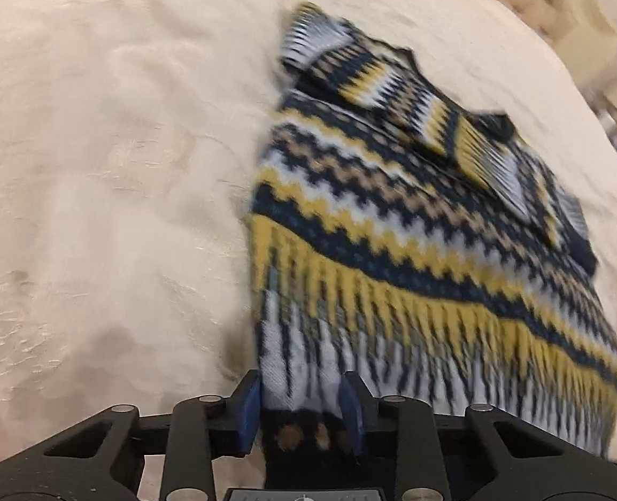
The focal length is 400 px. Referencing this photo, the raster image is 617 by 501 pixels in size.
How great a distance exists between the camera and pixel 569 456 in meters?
0.060

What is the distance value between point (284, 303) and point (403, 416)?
0.304 ft

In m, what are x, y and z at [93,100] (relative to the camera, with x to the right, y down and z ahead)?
(-0.126, -0.092, 0.199)

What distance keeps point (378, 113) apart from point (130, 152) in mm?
198

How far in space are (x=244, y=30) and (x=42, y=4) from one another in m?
0.176

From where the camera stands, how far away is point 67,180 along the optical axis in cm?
16.7

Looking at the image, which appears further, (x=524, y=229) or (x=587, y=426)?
(x=524, y=229)

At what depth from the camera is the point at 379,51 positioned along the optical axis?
399 mm

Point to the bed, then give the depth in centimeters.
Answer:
(41, 147), 16.5 centimeters

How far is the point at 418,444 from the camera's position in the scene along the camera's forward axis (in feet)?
0.241

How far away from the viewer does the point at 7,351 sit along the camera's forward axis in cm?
12.1

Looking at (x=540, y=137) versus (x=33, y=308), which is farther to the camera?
(x=540, y=137)

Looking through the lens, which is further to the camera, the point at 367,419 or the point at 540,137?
the point at 540,137

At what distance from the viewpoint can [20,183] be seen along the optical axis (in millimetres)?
149

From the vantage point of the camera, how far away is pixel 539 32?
1.405 meters

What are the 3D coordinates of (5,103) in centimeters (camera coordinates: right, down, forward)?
(-16.2, -8.5, 15.8)

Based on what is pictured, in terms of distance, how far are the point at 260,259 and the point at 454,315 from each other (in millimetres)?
133

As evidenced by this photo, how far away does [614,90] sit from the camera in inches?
56.00

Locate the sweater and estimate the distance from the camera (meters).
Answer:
(415, 254), 0.244 meters
